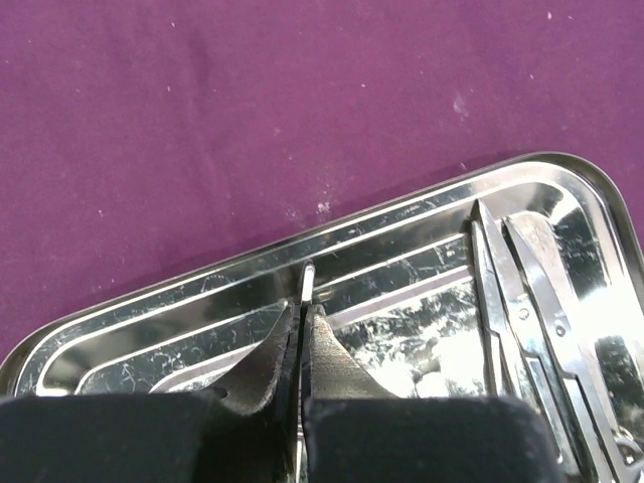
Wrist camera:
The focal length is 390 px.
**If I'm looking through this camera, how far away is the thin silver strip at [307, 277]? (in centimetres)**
14.8 cm or so.

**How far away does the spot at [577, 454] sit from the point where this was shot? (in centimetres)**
Estimated at 15.6 cm.

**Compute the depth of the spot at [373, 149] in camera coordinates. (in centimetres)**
Somewhere near 15.4 cm.

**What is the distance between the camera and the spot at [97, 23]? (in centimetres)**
That's 14.7 cm.

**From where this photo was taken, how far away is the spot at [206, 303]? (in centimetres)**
14.9 cm, roughly.

